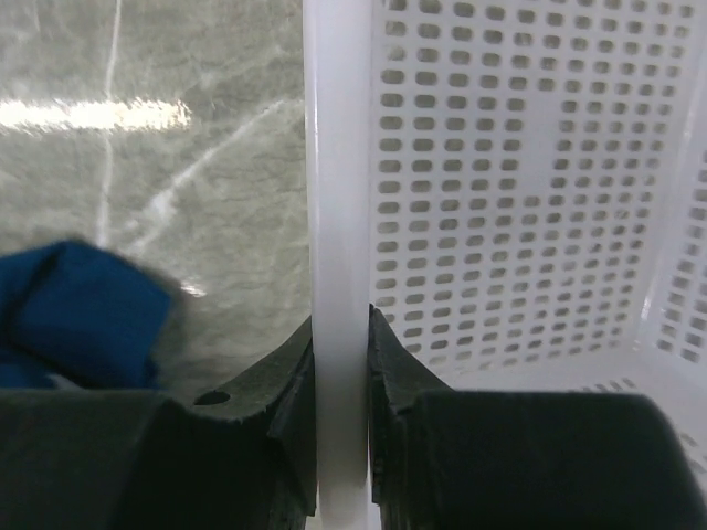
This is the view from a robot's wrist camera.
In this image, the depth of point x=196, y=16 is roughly 196 millimeters.
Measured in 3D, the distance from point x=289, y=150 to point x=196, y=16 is 72 millimeters.
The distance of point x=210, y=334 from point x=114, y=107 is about 124 millimeters.
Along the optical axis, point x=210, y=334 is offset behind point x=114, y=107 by 42 millimeters.
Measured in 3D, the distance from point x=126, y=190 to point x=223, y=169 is 49 millimeters.
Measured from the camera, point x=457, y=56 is 201 millimeters away.
